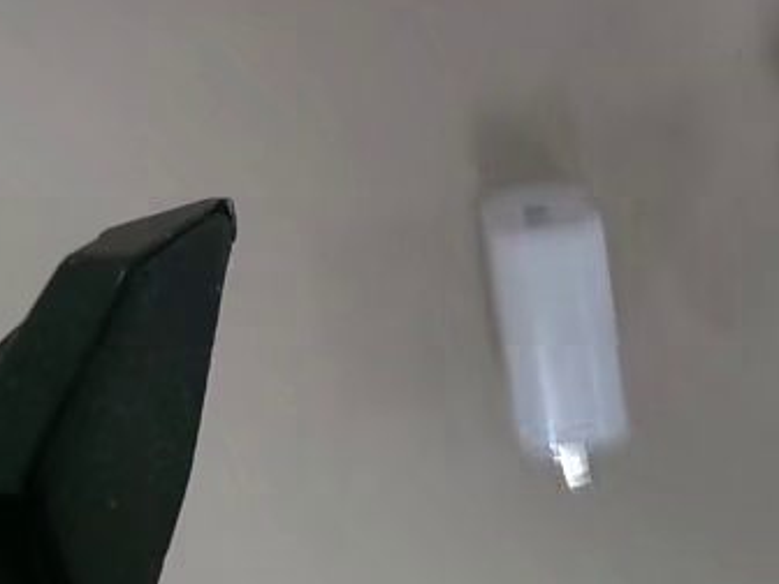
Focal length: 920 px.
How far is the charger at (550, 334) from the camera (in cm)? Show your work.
Actual size ≈ 2.3 cm
Edges: (500, 342), (615, 326)
Size in the image = √((615 − 500)² + (342 − 326)²) = 116 px
Distance from the camera = focal length × actual size / size in the image = 920 × 2.3 / 116 = 18.2 cm
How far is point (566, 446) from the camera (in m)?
0.183
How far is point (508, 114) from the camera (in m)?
0.205
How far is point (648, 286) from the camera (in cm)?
21.2
